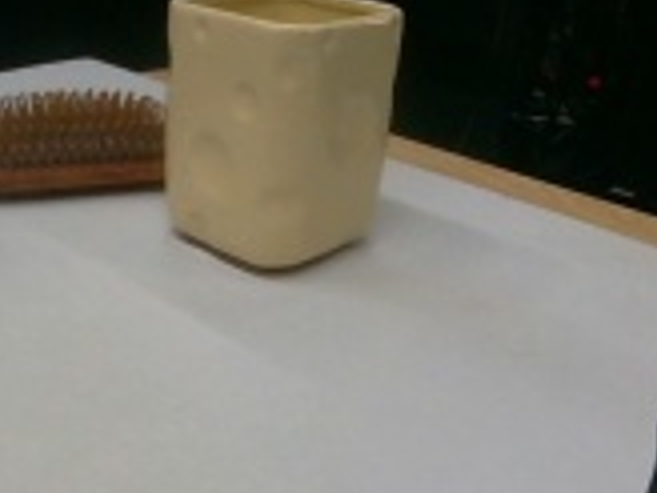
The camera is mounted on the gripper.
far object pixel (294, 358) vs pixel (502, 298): pixel (502, 298)
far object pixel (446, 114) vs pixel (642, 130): pixel (642, 130)
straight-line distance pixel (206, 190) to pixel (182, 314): 7 centimetres
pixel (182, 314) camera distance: 36 centimetres
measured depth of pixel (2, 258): 39 centimetres
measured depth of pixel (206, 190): 39 centimetres
